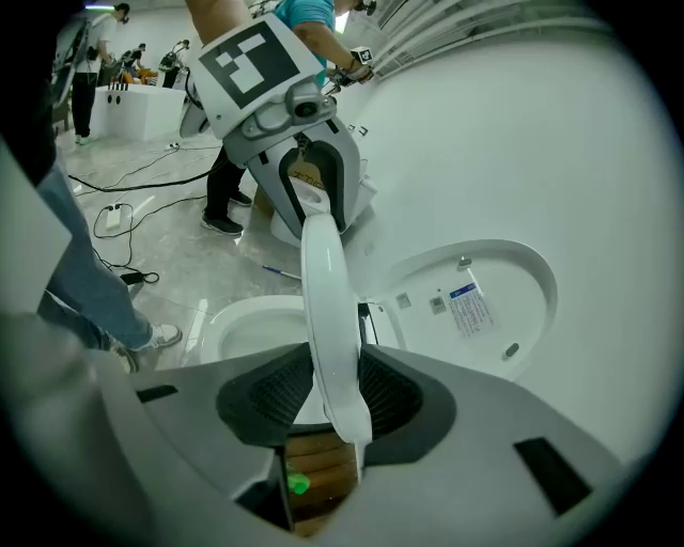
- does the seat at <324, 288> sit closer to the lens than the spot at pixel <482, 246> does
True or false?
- true
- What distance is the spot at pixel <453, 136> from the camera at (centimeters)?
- 67.7 cm from the camera.
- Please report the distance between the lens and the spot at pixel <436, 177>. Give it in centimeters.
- I'd estimate 72.4 cm.
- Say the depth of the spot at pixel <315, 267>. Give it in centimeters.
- I'd estimate 11.3 cm.
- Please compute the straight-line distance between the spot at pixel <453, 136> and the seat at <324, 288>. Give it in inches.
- Straight line: 46.3 in.
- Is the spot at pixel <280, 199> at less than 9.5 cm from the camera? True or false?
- false
